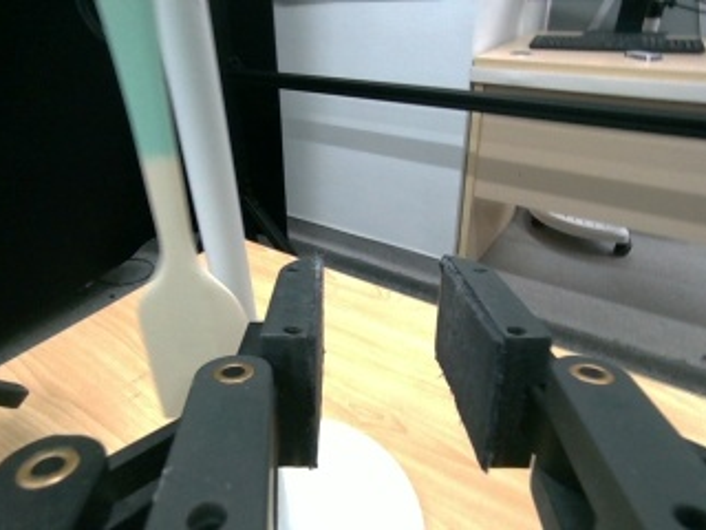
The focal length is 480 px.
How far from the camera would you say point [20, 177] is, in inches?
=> Approximately 56.3 inches.
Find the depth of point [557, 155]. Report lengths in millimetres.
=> About 1371 millimetres from the camera.
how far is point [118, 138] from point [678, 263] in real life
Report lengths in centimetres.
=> approx 210.2 centimetres
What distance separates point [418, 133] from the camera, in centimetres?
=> 154.4 centimetres, roughly.
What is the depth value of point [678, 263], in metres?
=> Its depth is about 1.808 metres.
